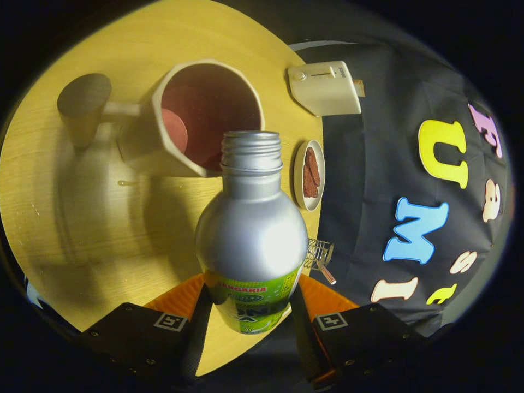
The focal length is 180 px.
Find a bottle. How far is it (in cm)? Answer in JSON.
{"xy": [250, 228], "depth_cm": 7.6}
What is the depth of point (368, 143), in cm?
58.3
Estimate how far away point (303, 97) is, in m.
0.353
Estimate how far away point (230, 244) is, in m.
0.076
